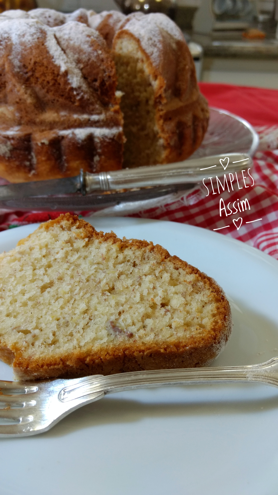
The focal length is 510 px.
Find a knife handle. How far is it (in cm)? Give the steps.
Position in the image: (166, 173)
Opposite edges: (81, 185), (252, 162)
Size in the image = sqrt((252 - 81)^2 + (185 - 162)^2) = 173 px
True size: about 10.0 cm
Distance = focal length * true size / size in the image = 510 * 10.0 / 173 = 29.5 cm
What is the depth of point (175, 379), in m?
0.204
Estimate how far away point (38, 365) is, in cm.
21.2
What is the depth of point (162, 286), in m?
0.237
